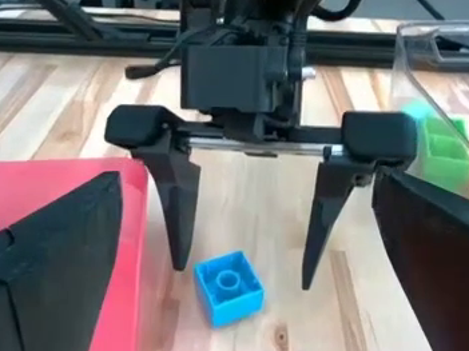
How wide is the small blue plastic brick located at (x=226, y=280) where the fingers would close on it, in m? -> 0.036 metres.
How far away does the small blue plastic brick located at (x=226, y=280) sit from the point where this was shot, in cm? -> 26.5 centimetres.
